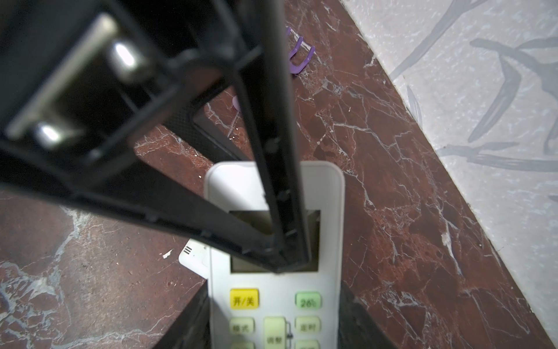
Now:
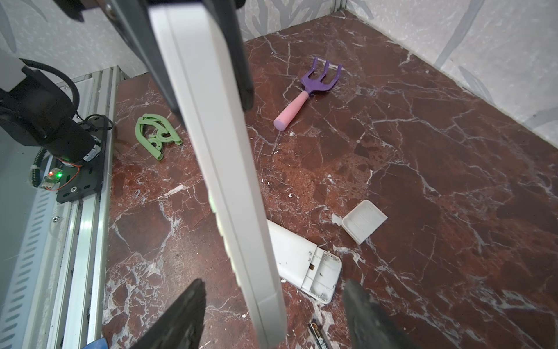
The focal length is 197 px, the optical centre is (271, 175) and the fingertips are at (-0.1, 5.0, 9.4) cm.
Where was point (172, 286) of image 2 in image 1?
[75, 310]
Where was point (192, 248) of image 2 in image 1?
[109, 256]
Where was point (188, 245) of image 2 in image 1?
[103, 253]
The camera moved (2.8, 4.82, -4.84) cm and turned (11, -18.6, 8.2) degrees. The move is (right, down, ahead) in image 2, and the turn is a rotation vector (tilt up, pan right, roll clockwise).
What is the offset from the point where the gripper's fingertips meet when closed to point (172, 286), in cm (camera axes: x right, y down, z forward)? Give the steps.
Match in image 1: (75, 310)
Lens distortion: small
Corrected for the turn = (75, 310) rotated by (-11, 18.6, -8.2) degrees = (175, 356)
Disparity in y = 356 - 286 = 70 px
Pixels from centre = 356 - 175 = 181 px
Depth = (focal length · move down - pixels from centre · move ahead) / disparity = (197 · 4.82 - 181 · (-4.84)) / 70 = (949.54 - (-876.04)) / 70 = 1825.58 / 70 = 26.1 cm
Right of the camera ≈ -13.2 cm
Down from the camera ≈ 13.8 cm
From the fingertips = (right, down, depth) - fingertips = (-13.2, 13.8, 26.1) - (-0.1, 5.0, 9.4) = (-13.1, 8.8, 16.7) cm
Between the fingers? no
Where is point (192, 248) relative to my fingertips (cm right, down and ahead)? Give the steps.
Match in image 1: (109, 256)
Lens distortion: small
Corrected for the turn = (109, 256) rotated by (-11, 18.6, -8.2) degrees = (199, 302)
Disparity in y = 302 - 248 = 54 px
Pixels from centre = 302 - 175 = 127 px
Depth = (focal length · move down - pixels from centre · move ahead) / disparity = (197 · 4.82 - 127 · (-4.84)) / 54 = (949.54 - (-614.68)) / 54 = 1564.22 / 54 = 29.0 cm
Right of the camera ≈ -11.6 cm
Down from the camera ≈ 9.9 cm
From the fingertips = (right, down, depth) - fingertips = (-11.6, 9.9, 29.0) - (-0.1, 5.0, 9.4) = (-11.5, 4.9, 19.6) cm
Between the fingers? no
